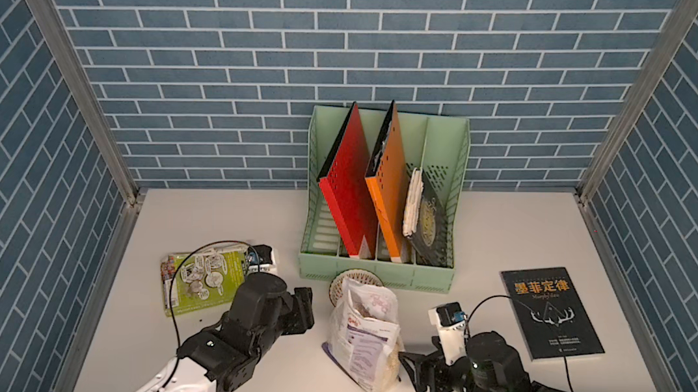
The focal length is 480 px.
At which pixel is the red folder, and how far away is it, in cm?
(347, 188), 87.6 cm
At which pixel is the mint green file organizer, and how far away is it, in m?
(440, 143), 1.050 m
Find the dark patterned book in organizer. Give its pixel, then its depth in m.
(432, 240), 1.016 m
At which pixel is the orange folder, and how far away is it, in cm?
(389, 188), 93.5 cm
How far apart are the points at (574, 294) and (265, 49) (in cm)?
83.1
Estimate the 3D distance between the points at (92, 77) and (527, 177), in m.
1.057
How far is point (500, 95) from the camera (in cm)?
105.7
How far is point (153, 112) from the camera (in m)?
1.086
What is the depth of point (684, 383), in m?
0.940
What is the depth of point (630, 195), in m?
1.101
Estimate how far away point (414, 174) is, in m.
0.952
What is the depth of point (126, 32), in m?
0.943
